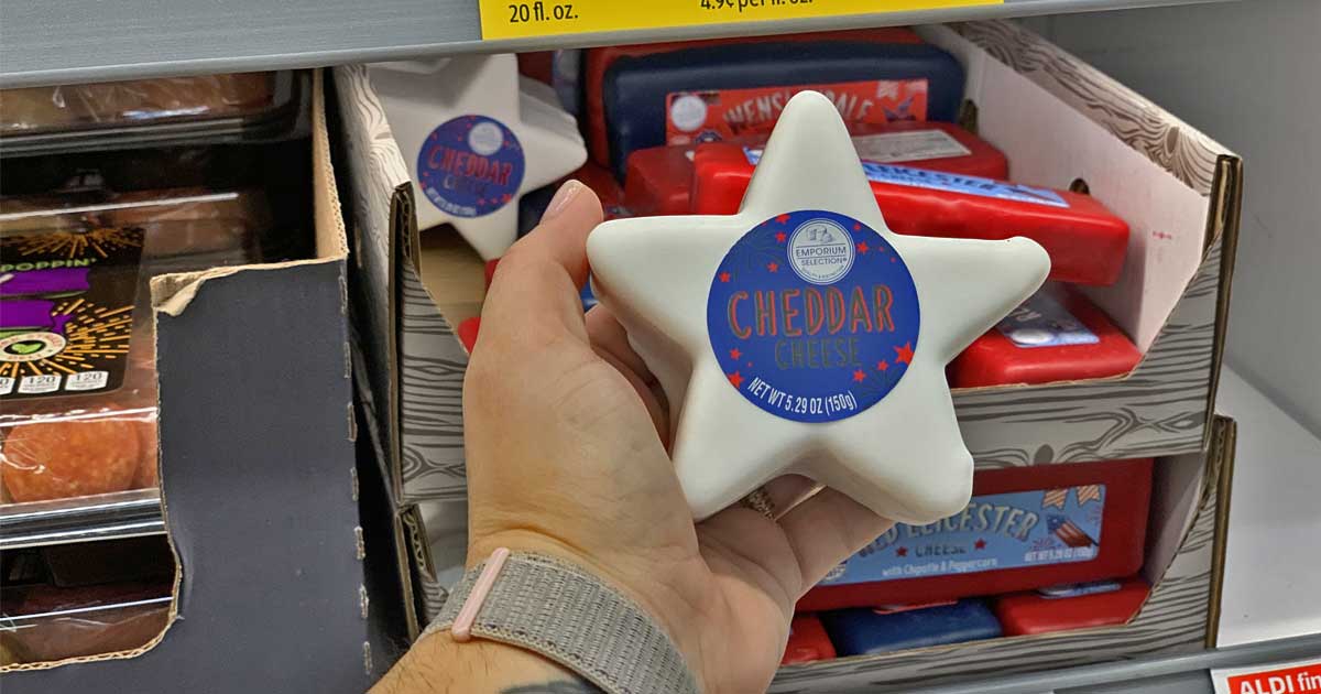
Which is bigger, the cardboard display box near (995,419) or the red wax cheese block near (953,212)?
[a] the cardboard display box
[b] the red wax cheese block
a
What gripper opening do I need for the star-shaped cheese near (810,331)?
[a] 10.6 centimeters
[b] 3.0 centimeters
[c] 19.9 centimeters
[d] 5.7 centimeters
a
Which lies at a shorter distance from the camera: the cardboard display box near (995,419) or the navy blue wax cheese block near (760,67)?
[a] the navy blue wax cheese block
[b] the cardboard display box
b
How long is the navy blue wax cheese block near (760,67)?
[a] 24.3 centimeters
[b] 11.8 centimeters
b
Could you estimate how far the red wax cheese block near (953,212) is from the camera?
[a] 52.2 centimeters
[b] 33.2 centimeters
a
